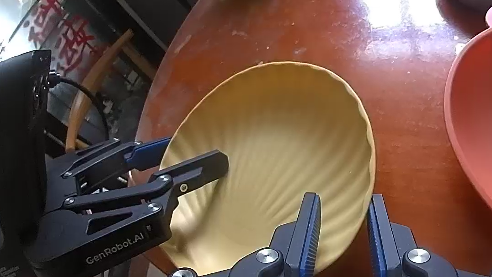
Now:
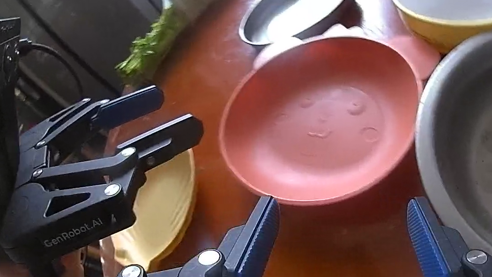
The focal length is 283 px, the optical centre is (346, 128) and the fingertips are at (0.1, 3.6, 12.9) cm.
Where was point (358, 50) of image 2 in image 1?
out of view
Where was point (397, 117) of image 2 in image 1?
out of view
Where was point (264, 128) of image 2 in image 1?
out of view
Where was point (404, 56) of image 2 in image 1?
out of view
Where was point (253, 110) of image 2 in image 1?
[485, 82]
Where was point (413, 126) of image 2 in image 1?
out of view
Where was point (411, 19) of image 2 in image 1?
out of view
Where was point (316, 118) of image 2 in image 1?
out of view
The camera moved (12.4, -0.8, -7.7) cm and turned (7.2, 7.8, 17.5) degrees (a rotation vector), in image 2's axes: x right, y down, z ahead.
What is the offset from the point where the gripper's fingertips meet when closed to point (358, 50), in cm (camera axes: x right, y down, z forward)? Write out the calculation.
In image 1: out of view, so can't triangulate
Estimated depth ≈ 21.0 cm
Right of the camera ≈ 0.9 cm
Down from the camera ≈ -6.0 cm
From the fingertips = (right, down, depth) - fingertips = (0.9, -6.0, 21.0) - (0.1, 3.6, 12.9) = (0.8, -9.6, 8.1) cm
Between the fingers? no
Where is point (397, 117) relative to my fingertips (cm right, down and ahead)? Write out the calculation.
In image 1: out of view, so can't triangulate
Estimated depth ≈ 18.0 cm
Right of the camera = (x - centre x) × depth / focal length = (397 - 346) × 18.0 / 283 = 3.2 cm
Down from the camera = (y - centre y) × depth / focal length = (117 - 128) × 18.0 / 283 = -0.7 cm
From the fingertips = (right, down, depth) - fingertips = (3.2, -0.7, 18.0) - (0.1, 3.6, 12.9) = (3.1, -4.3, 5.1) cm
Between the fingers? no
